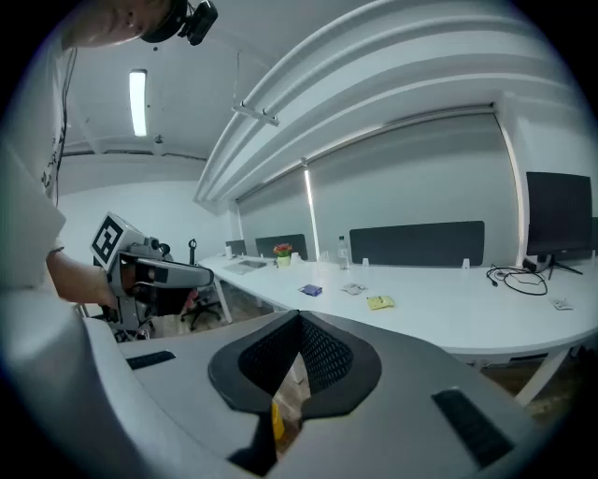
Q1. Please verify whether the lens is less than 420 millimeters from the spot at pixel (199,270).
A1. yes

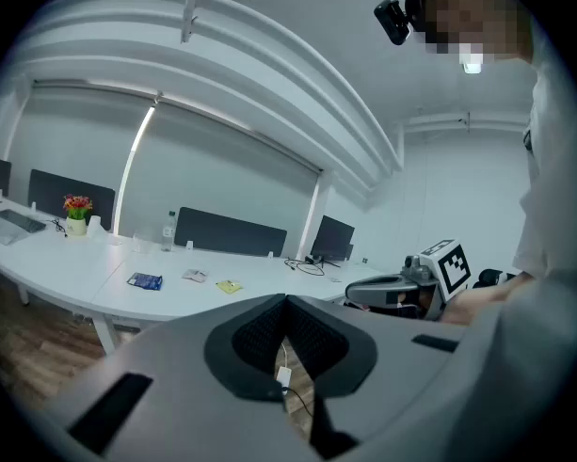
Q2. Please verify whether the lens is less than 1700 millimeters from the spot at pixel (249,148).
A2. yes

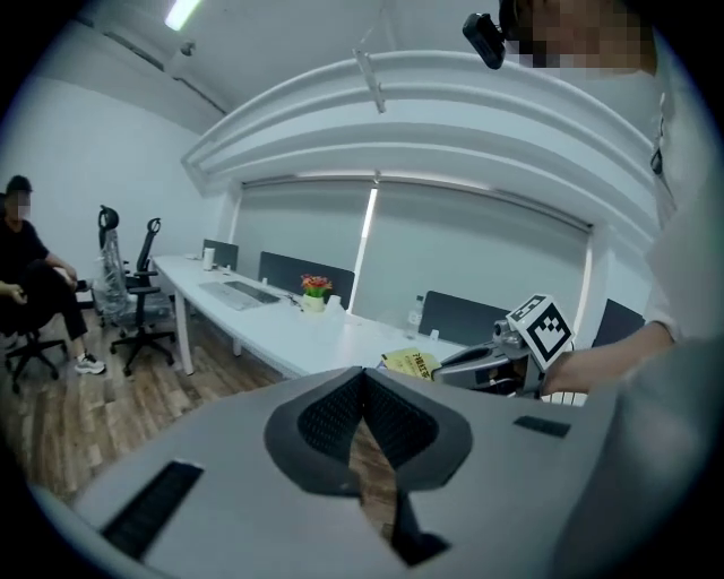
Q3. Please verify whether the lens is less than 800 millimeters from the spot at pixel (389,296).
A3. no

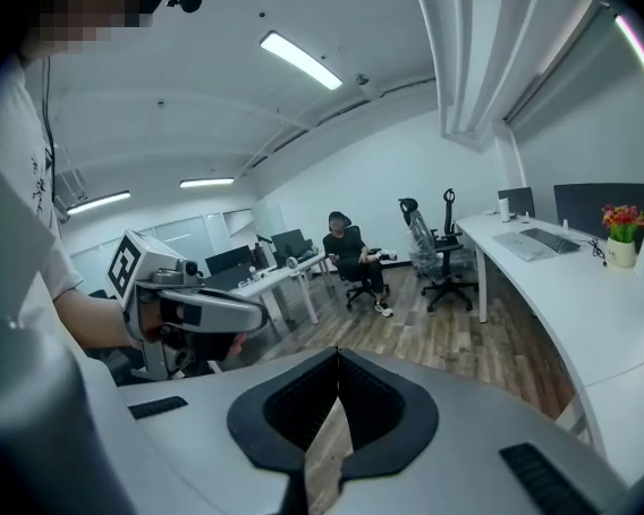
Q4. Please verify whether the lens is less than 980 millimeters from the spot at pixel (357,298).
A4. no

